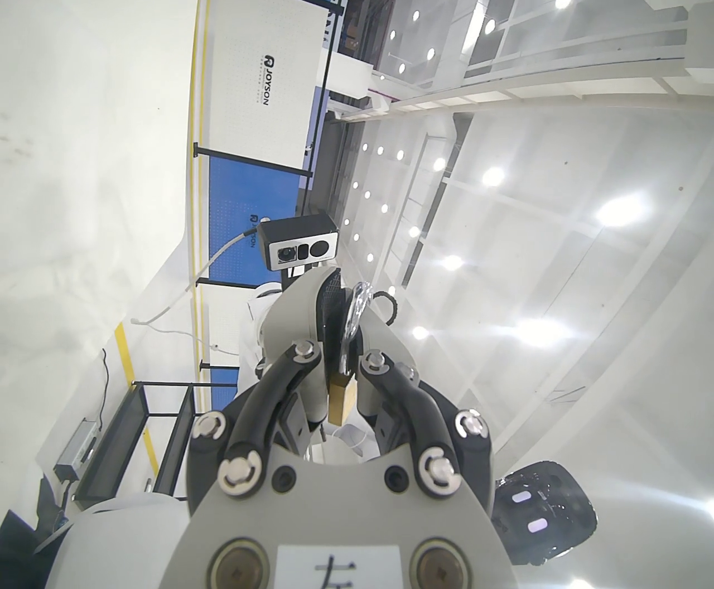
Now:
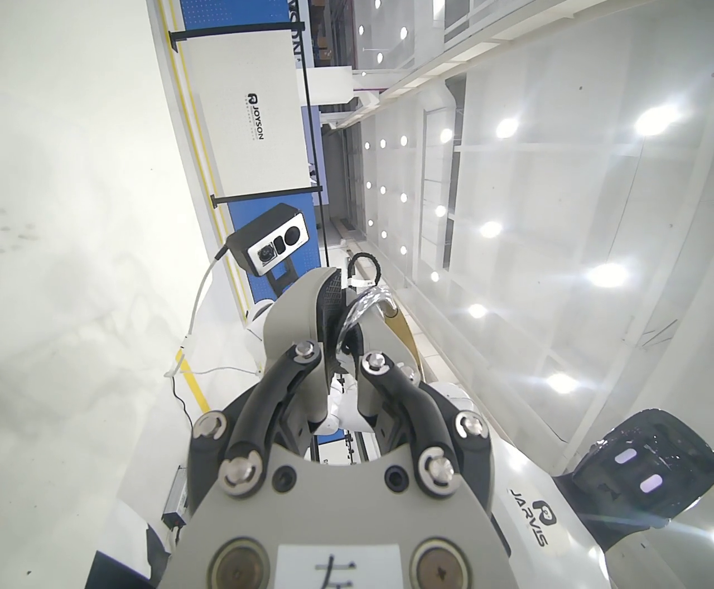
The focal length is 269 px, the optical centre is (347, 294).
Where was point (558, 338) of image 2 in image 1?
[481, 376]
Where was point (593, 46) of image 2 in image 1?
[589, 130]
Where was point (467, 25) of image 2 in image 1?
[489, 70]
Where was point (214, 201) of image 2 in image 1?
[196, 149]
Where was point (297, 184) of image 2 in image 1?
[288, 161]
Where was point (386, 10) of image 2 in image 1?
[421, 25]
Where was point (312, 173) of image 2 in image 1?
[306, 155]
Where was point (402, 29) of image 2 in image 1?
[430, 50]
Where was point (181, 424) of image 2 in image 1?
[97, 374]
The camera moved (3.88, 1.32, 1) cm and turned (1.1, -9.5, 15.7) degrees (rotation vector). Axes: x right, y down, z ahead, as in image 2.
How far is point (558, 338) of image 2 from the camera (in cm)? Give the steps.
In image 1: (481, 376)
Lens distortion: too large to triangulate
Estimated depth ≈ 430.3 cm
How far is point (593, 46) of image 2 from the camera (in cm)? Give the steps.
In image 1: (589, 130)
Lens distortion: too large to triangulate
Estimated depth ≈ 298.6 cm
